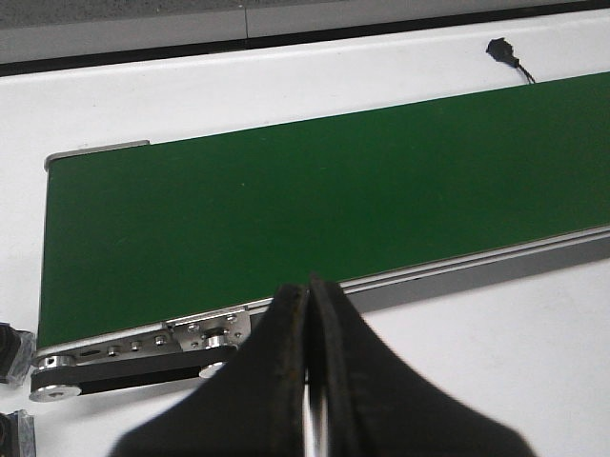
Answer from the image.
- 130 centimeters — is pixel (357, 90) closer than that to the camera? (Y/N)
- Y
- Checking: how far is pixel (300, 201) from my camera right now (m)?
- It's about 0.350 meters away.
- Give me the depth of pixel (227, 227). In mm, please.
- That's 336 millimeters.
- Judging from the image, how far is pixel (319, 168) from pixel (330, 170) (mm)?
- Approximately 8 millimeters.
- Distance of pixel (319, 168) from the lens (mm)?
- Estimated at 367 millimeters.
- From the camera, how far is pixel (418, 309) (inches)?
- It's 14.9 inches away.
